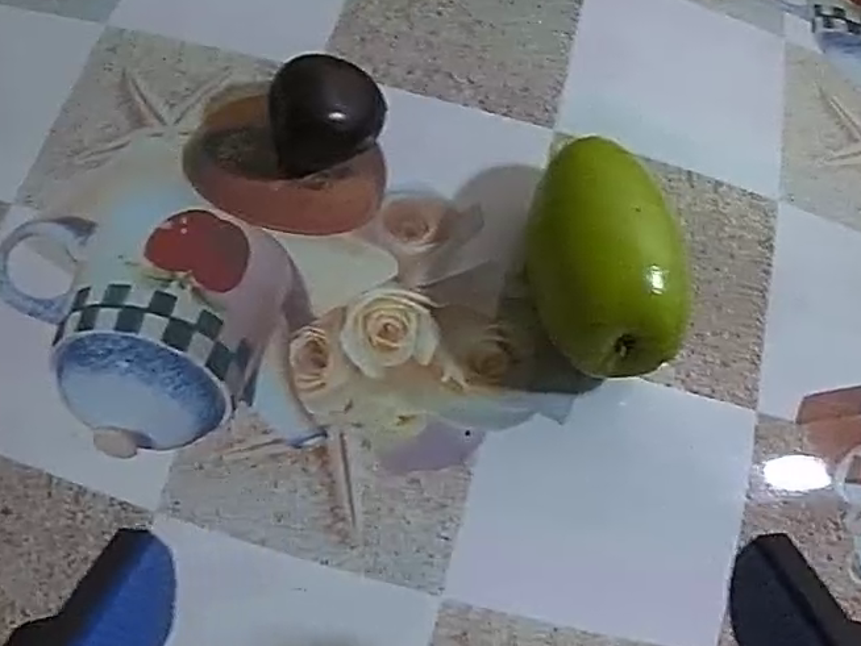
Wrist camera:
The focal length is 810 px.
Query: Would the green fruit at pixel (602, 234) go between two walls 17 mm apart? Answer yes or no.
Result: no
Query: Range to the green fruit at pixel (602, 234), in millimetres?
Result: 168 mm
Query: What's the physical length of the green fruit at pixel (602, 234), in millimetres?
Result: 55 mm
